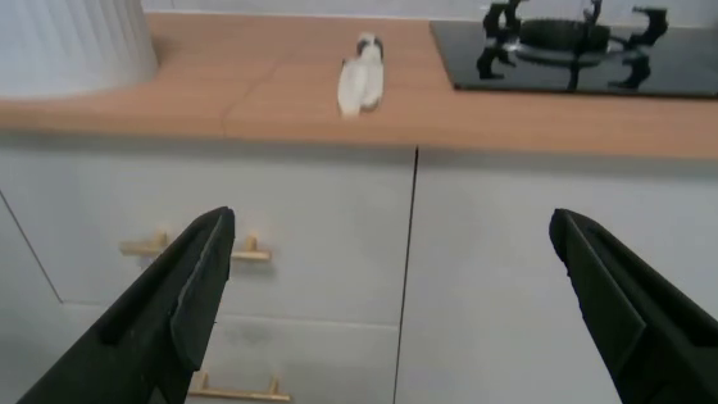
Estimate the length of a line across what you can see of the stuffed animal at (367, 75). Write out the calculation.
Real size ≈ 4.0 cm
Edges: (340, 75), (384, 75)
Size in the image = 384 − 340 = 44 px
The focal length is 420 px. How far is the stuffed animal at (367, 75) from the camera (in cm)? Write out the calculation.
Distance from the camera = focal length × real size / size in the image = 420 × 4.0 / 44 = 38.2 cm
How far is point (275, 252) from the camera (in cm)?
40.3
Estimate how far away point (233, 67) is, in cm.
43.6
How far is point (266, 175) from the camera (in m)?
0.345
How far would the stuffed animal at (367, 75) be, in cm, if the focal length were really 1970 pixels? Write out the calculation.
Distance from the camera = focal length × real size / size in the image = 1970 × 4.0 / 44 = 179.1 cm
